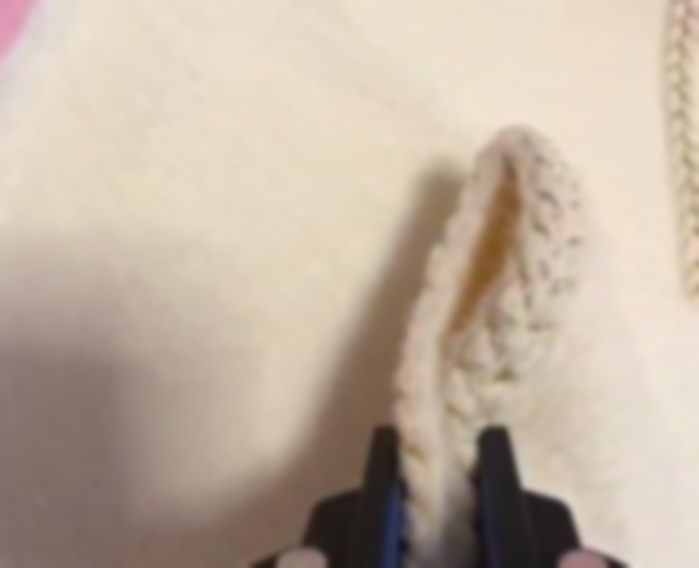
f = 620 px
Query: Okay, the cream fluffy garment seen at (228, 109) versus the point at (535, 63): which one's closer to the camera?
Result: the cream fluffy garment seen at (228, 109)
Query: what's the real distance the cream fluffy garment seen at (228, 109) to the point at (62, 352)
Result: roughly 7 centimetres
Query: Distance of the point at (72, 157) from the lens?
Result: roughly 13 centimetres
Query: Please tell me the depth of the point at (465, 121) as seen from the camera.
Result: roughly 17 centimetres
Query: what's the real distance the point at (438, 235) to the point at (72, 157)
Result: roughly 9 centimetres
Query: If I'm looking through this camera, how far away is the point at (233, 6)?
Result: roughly 15 centimetres
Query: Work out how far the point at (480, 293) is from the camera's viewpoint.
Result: roughly 13 centimetres
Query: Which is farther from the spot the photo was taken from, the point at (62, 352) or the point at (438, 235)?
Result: the point at (438, 235)
